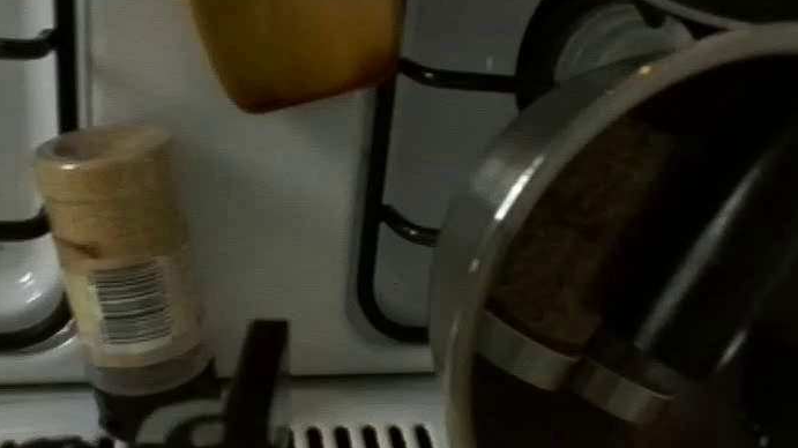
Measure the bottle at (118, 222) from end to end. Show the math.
True span ~ 9.1 cm
Endpoints: (94, 127), (163, 393)
Span in pixels = sqrt((163 - 94)**2 + (393 - 127)**2) = 275 px
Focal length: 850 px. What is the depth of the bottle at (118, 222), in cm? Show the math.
Distance = focal length * true span / span in pixels = 850 * 9.1 / 275 = 28.1 cm
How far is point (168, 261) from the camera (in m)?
0.27
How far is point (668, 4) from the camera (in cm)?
24.4
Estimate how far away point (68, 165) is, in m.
0.25
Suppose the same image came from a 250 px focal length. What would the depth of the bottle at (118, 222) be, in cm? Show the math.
Distance = focal length * true span / span in pixels = 250 * 9.1 / 275 = 8.3 cm
